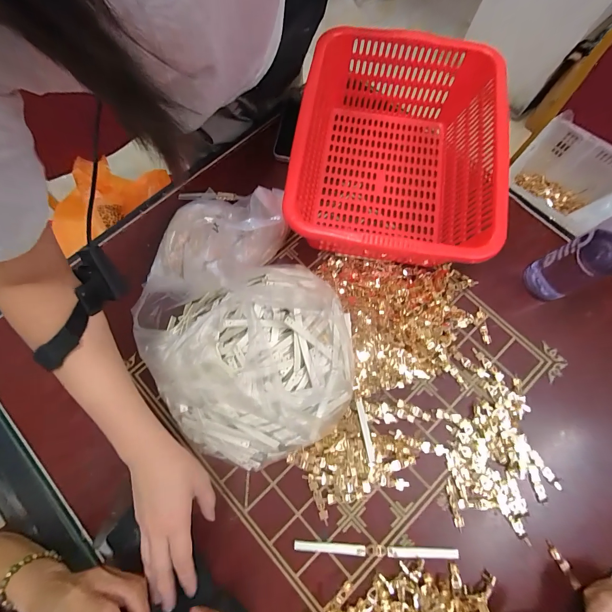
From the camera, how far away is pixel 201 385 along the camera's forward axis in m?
0.384

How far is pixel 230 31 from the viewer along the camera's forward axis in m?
0.331

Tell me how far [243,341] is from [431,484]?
340mm

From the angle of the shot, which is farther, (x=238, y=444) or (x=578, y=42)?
(x=578, y=42)

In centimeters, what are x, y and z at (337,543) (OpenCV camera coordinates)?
(4.3, 32.8, 42.2)

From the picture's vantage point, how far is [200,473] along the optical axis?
1.148 ft

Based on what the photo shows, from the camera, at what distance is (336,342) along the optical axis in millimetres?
431

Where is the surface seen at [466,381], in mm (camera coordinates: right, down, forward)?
(247, 120, 501)

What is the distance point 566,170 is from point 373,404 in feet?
2.990

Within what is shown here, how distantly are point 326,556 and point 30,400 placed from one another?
1.631ft

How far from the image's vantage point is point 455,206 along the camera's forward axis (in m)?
0.549

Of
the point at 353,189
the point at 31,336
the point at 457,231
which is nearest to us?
the point at 31,336

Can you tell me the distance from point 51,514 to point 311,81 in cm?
75.1

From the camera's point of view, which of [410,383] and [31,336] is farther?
[410,383]

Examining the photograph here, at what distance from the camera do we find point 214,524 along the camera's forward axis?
0.415m

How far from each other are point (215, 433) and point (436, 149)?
0.628m

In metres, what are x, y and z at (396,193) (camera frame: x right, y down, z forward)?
(0.162, -0.202, 0.596)

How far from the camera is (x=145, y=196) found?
0.901 metres

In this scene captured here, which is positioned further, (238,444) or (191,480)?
(238,444)

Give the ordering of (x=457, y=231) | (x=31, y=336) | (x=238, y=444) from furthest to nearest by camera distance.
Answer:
(x=457, y=231), (x=238, y=444), (x=31, y=336)

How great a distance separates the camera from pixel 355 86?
612 mm

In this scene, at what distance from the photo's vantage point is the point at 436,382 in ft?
1.631

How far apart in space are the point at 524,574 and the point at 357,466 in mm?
255
